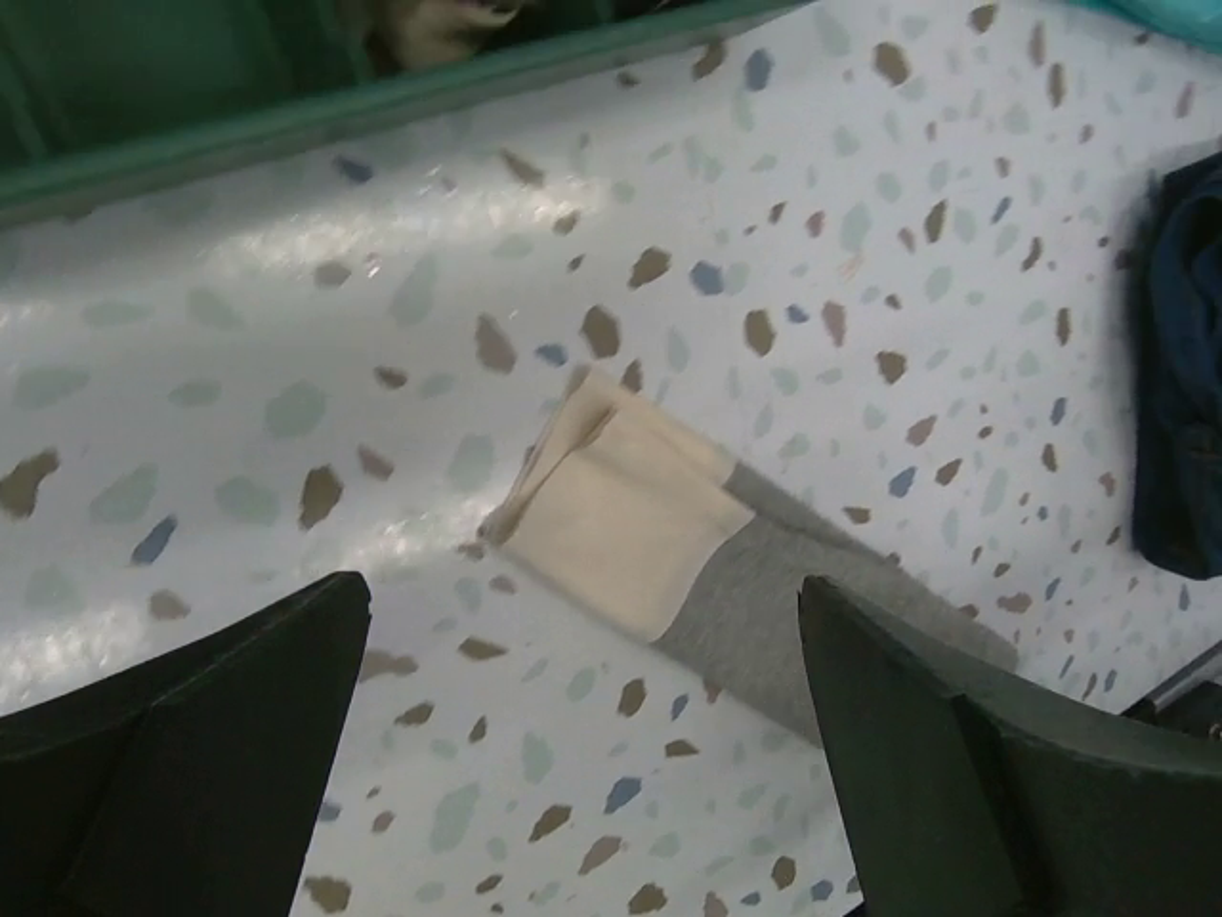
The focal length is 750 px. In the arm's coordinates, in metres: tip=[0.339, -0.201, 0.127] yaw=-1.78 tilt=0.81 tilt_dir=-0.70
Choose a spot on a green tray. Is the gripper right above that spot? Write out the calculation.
Green tray: pixel (134, 96)
Spot straight below the gripper: (443, 490)
Error right in the picture: about -0.080 m
Error up in the picture: about 0.114 m
Picture right, in the arm's axes = (cos(yaw), sin(yaw)) = (cos(-1.78), sin(-1.78)) = (-0.208, -0.978)
Picture up, in the arm's axes = (-sin(yaw), cos(yaw)) = (0.978, -0.208)
Move = error right * picture right + error up * picture up = -0.080 * (-0.208, -0.978) + 0.114 * (0.978, -0.208) = (0.128, 0.055) m
New position = tip + move = (0.339, -0.201) + (0.128, 0.055) = (0.467, -0.146) m
Distance to move = sqrt(0.128^2 + 0.055^2) = 0.139 m
Lined up (within 0.02 m)? 0.139 >= 0.02, so no
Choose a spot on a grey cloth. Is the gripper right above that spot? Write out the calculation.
Grey cloth: pixel (732, 635)
Spot straight below the gripper: (443, 490)
Error right in the picture: about 0.122 m
Error up in the picture: about -0.073 m
Picture right, in the arm's axes = (cos(yaw), sin(yaw)) = (cos(-1.78), sin(-1.78)) = (-0.208, -0.978)
Picture up, in the arm's axes = (-sin(yaw), cos(yaw)) = (0.978, -0.208)
Move = error right * picture right + error up * picture up = 0.122 * (-0.208, -0.978) + (-0.073) * (0.978, -0.208) = (-0.097, -0.104) m
New position = tip + move = (0.339, -0.201) + (-0.097, -0.104) = (0.242, -0.305) m
Distance to move = sqrt((-0.097)^2 + (-0.104)^2) = 0.142 m
Lined up (within 0.02 m)? 0.142 >= 0.02, so no
